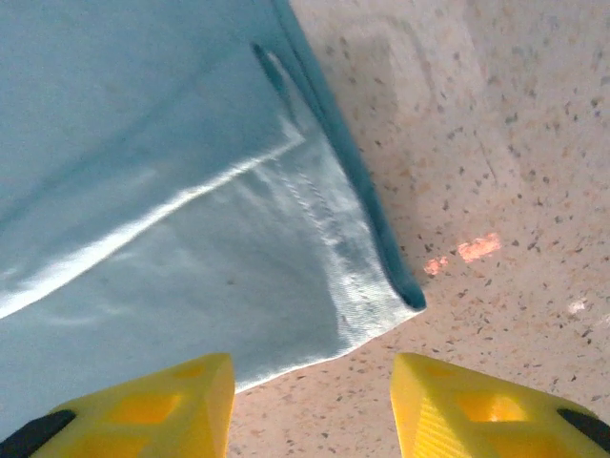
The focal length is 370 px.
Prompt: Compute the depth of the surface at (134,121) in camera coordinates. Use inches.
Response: The surface at (134,121) sits about 5.1 in away.

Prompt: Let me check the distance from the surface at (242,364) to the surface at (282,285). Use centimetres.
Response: Straight line: 4.5 cm.

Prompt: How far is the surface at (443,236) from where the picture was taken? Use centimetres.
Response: 13.5 cm.

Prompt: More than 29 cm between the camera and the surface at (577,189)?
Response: nope

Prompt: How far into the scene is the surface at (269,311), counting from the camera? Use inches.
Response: Depth: 6.0 in.

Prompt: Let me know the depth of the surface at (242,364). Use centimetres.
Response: About 16.4 cm.

